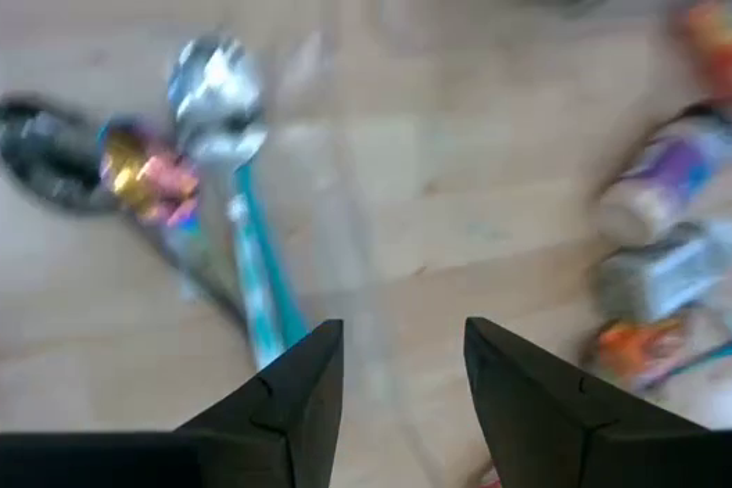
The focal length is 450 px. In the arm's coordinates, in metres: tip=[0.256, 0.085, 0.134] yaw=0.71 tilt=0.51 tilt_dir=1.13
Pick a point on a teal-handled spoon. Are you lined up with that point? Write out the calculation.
Teal-handled spoon: at (234, 180)
Spot straight below the gripper: (265, 259)
Gap right in the image ~ -0.013 m
Gap up in the image ~ 0.037 m
Image right, in the arm's axes = (cos(yaw), sin(yaw)) = (cos(0.71), sin(0.71)) = (0.758, 0.652)
Image up, in the arm's axes = (-sin(yaw), cos(yaw)) = (-0.652, 0.758)
Move = gap right * image right + gap up * image up = -0.013 * (0.758, 0.652) + 0.037 * (-0.652, 0.758) = (-0.034, 0.020) m
Target = tip + move = (0.256, 0.085) + (-0.034, 0.020) = (0.222, 0.105) m
Distance to move = sqrt((-0.034)**2 + 0.020**2) = 0.039 m
Lined up (within 0.02 m)? 0.039 >= 0.02, so no
